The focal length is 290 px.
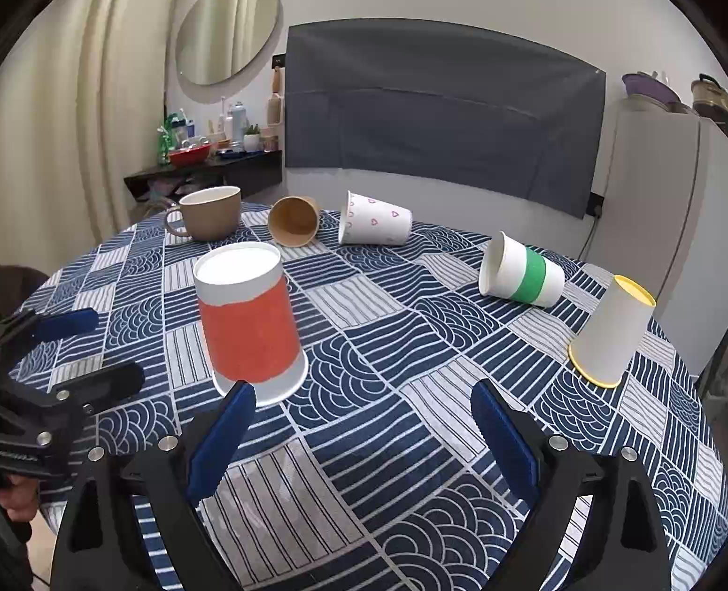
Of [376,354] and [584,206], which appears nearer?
[376,354]

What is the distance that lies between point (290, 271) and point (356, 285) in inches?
3.17

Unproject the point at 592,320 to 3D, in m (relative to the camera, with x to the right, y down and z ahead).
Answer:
(0.218, 0.022, 0.212)

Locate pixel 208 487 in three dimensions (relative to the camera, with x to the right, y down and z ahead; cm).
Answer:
(-4.7, 5.8, 6.3)

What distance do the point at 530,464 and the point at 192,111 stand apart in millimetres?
1463

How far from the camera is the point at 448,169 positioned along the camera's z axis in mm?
881

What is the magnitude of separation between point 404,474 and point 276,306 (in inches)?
4.77

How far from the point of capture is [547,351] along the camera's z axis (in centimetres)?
23.4

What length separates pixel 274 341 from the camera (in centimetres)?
16.2

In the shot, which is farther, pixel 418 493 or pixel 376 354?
pixel 376 354

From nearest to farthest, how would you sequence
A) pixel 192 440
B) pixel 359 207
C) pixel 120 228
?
pixel 192 440
pixel 359 207
pixel 120 228

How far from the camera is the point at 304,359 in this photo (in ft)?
0.676

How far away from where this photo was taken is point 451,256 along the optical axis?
0.391 meters

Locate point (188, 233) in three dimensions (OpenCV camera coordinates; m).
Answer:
(-0.267, -0.097, 0.375)

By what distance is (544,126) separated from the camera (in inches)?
27.66

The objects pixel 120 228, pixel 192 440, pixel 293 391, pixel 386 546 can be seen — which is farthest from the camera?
pixel 120 228

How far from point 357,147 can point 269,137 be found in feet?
1.127

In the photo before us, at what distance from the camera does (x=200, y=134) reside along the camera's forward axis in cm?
94.9

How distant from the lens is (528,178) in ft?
2.673

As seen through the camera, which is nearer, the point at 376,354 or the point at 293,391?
the point at 293,391

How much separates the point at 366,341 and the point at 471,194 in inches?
33.72

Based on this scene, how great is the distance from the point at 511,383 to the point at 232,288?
21.1 cm

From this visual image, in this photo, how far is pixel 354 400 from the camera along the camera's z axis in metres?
0.187
